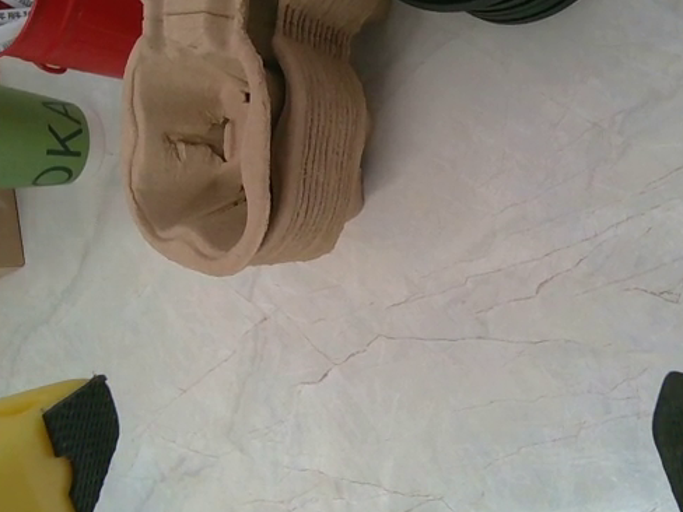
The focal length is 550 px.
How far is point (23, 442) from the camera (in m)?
0.071
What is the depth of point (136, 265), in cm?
41.2
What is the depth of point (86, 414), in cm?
8.5
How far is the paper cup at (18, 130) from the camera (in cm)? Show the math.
Real size ≈ 6.8 cm
Edges: (18, 91), (18, 186)
Size in pixels = 186 - 91 = 95 px
Depth = focal length · real size / size in pixels = 550 · 6.8 / 95 = 39.4 cm
